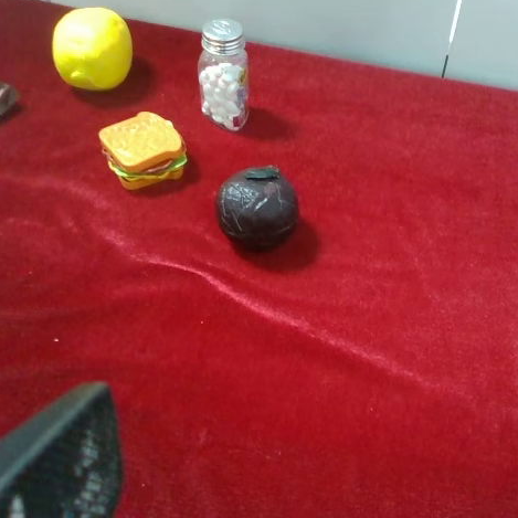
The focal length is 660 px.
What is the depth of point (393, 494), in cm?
37.9
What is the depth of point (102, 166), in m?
0.528
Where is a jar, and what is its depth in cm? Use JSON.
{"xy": [224, 59], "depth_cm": 52.9}
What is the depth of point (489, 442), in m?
0.404
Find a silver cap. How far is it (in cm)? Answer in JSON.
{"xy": [222, 34], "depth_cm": 52.1}
